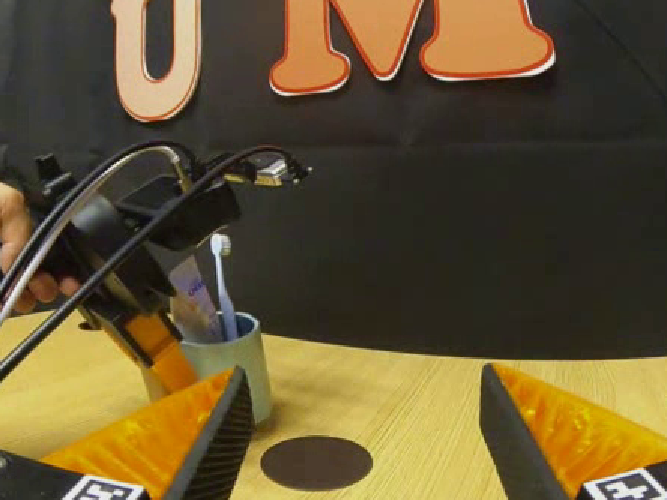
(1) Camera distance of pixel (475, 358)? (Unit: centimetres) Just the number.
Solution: 58.8
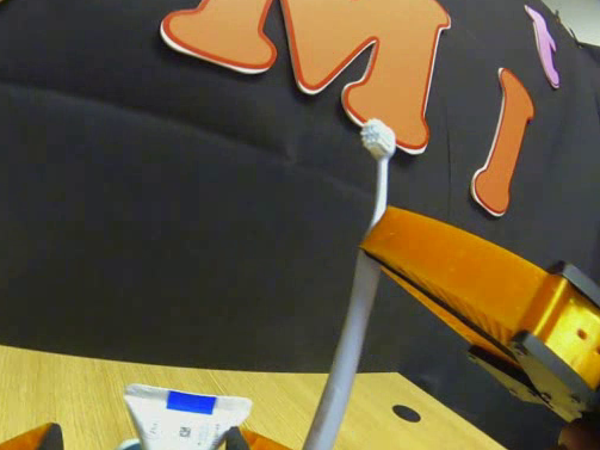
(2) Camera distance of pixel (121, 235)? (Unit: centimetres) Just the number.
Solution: 35.5
